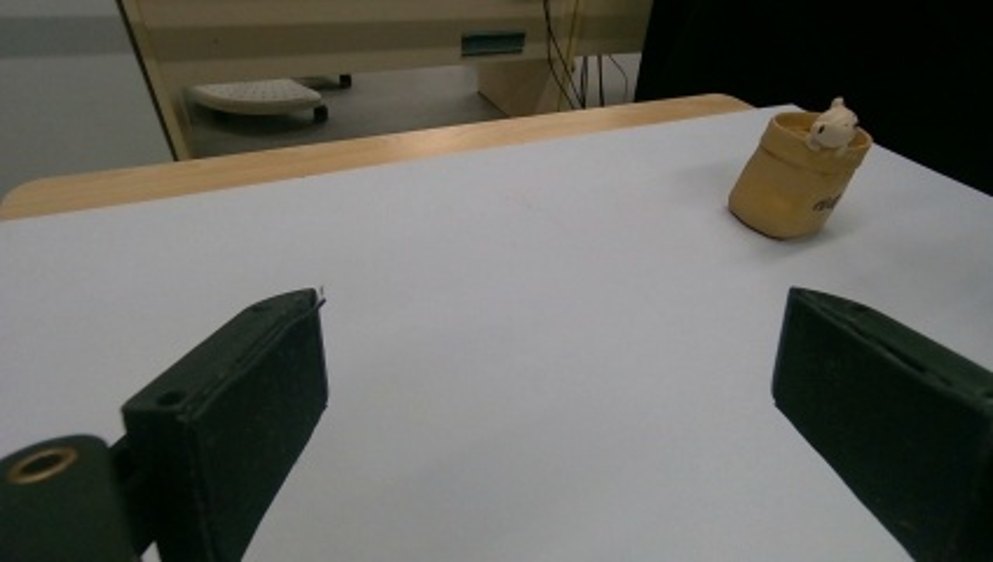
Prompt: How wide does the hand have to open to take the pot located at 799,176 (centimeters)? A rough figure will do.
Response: Probably around 7 cm.

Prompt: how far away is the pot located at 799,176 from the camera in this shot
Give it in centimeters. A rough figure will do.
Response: The depth is 37 cm.

